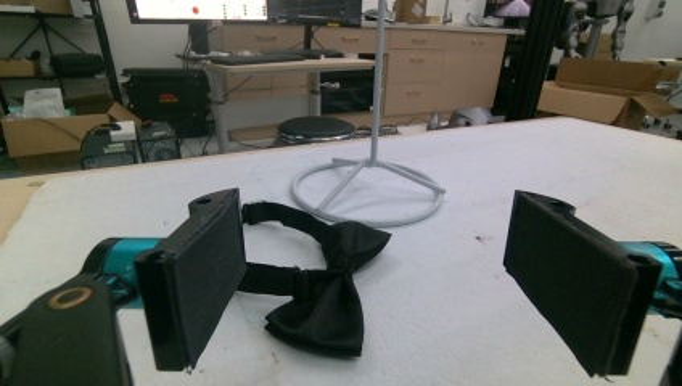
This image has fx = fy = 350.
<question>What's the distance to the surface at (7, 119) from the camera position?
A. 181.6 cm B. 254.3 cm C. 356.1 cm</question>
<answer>A.</answer>
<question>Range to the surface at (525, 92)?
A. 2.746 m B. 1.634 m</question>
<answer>B.</answer>
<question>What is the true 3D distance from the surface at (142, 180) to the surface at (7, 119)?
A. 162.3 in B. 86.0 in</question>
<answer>B.</answer>
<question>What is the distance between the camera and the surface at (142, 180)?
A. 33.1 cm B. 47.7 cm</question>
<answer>A.</answer>
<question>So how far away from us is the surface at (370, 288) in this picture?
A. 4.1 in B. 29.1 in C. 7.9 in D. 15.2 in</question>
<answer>C.</answer>
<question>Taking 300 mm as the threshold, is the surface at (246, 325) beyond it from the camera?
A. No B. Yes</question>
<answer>A.</answer>
